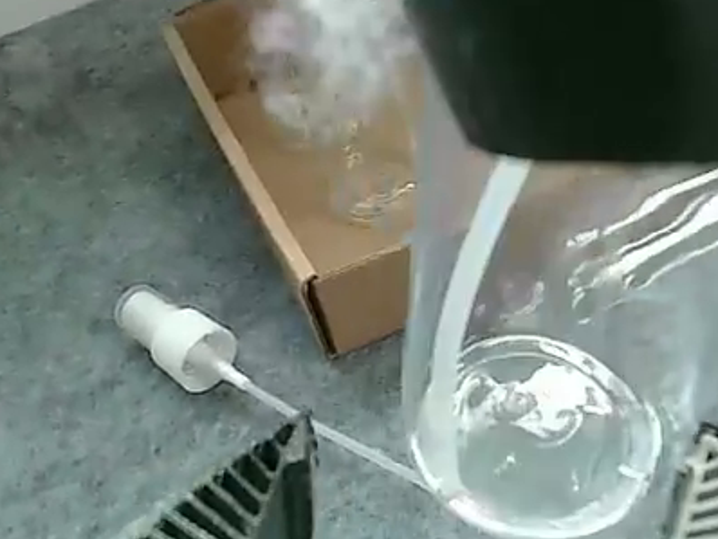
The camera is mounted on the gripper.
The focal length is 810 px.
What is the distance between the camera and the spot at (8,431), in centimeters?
26.0 centimeters
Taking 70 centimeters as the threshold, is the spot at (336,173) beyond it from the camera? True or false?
False
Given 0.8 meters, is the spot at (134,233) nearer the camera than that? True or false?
True
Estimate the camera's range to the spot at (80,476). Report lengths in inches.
9.7 inches
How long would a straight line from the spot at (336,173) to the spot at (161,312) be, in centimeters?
9.0 centimeters
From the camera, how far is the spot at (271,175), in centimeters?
31.3 centimeters
